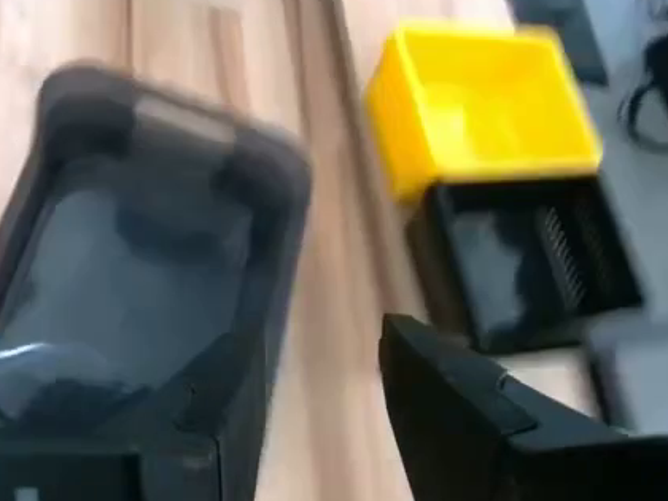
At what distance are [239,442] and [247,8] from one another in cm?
45.5

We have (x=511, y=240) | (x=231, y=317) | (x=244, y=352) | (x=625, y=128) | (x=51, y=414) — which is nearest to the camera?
(x=244, y=352)

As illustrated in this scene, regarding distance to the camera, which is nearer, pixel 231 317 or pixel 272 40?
pixel 231 317

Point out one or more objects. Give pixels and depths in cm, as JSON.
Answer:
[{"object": "yellow basket", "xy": [474, 102], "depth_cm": 43.9}, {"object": "black slatted basket", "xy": [532, 261], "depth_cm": 42.7}]

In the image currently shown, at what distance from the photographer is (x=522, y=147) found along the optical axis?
0.433 metres

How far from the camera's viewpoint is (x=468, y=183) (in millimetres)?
354

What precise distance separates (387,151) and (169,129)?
0.169 m

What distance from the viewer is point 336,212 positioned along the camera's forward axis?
420 millimetres

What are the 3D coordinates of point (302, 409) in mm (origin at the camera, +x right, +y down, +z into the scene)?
(-22, 110, 360)

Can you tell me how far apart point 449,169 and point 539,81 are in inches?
6.02

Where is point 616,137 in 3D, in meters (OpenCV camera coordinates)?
(1.099, -0.445, 2.123)

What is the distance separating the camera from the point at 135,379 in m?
0.301

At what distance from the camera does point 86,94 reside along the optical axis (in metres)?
0.258

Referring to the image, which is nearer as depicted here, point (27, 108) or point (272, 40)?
point (27, 108)

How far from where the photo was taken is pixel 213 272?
0.341 m

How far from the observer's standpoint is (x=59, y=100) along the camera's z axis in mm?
256

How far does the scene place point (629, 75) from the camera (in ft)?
7.496

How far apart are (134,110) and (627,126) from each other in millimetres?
2330
